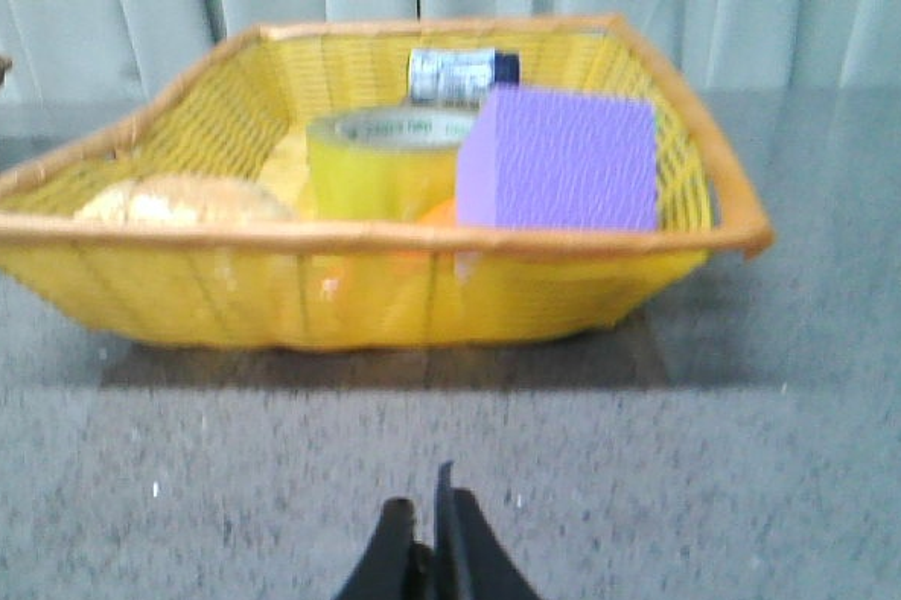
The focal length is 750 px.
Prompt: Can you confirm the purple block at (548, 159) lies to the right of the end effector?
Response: yes

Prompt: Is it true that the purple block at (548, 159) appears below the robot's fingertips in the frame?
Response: No.

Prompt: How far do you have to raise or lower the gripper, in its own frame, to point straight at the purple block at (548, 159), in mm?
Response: Shift 40 mm up.

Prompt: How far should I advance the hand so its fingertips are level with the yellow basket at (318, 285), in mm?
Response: The yellow basket at (318, 285): 158 mm.

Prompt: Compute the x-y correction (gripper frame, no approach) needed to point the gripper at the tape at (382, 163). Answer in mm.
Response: Go 21 mm to the left and 29 mm up.

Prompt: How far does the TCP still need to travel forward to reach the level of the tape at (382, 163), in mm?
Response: 258 mm or so.

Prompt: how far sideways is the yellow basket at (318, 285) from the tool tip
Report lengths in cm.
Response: I'd say 3.9 cm to the left.

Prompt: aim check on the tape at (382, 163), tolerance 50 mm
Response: yes

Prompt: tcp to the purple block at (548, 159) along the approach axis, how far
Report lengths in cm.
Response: Estimated 17.2 cm.

